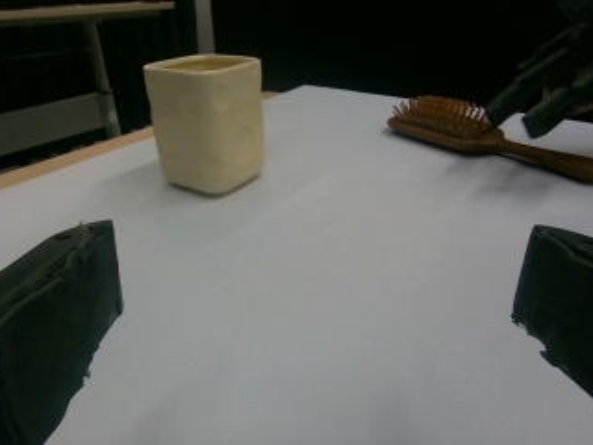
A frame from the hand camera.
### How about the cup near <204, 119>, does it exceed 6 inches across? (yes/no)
No.

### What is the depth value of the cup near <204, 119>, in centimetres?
32.8 centimetres.

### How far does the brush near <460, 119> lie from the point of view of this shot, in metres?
0.450 metres.

